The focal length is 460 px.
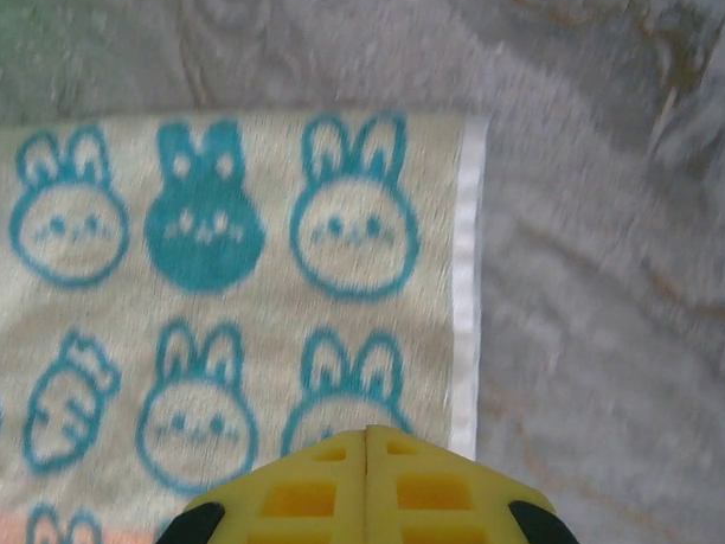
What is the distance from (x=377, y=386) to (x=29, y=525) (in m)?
0.17

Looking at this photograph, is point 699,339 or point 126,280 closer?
point 699,339

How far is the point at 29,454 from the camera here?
197 mm

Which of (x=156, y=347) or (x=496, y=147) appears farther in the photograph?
(x=156, y=347)

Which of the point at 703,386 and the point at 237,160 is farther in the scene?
the point at 237,160

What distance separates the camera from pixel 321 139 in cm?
17.7

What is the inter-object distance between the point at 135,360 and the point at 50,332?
0.04 m

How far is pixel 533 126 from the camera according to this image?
16.2 cm

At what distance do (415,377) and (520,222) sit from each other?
0.07 m

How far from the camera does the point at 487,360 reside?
0.16m

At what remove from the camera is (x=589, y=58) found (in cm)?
15.9

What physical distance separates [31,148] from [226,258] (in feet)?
0.36

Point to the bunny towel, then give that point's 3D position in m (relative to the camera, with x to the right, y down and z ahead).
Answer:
(216, 266), at (-0.058, -0.002, 0.182)

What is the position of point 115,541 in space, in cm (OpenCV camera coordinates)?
(-10.2, 11.1, 18.7)

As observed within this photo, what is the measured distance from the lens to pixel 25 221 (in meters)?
0.20

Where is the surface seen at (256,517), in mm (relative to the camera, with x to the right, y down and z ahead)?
(-14, 33, 60)

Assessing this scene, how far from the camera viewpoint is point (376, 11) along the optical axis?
176 millimetres

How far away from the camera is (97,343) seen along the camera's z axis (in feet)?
0.63
